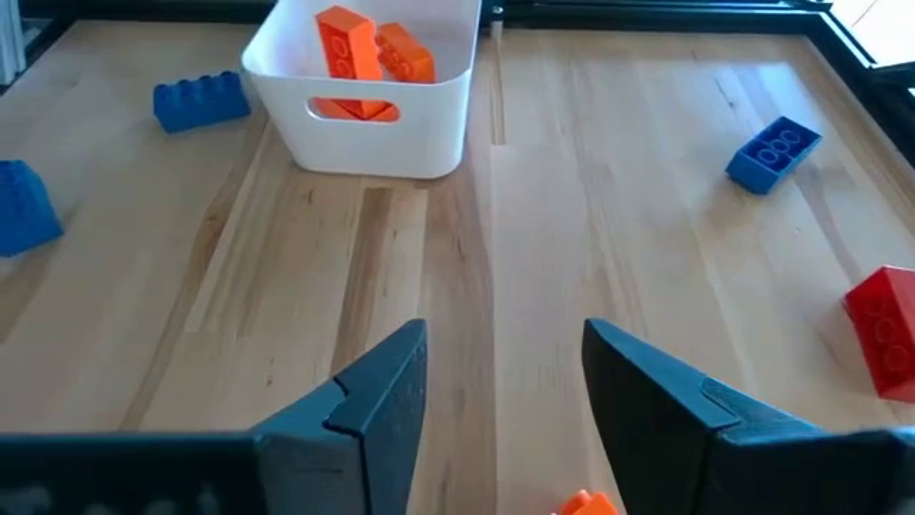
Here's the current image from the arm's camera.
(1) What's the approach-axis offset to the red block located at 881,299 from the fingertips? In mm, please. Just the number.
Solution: 137
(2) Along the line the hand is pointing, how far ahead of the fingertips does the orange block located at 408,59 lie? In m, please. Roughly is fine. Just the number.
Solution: 0.30
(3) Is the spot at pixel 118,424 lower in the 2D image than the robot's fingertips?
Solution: yes
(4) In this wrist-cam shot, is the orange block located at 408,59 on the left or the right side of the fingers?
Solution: left
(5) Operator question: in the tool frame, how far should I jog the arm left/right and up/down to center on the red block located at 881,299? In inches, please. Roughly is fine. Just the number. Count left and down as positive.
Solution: (-9, 2)
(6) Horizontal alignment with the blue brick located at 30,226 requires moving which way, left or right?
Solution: left
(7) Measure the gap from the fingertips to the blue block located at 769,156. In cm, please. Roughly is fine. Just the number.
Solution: 32
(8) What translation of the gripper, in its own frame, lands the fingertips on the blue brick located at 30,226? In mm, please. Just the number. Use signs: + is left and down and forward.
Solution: (278, 25, 176)
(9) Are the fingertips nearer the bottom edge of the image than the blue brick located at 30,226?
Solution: yes
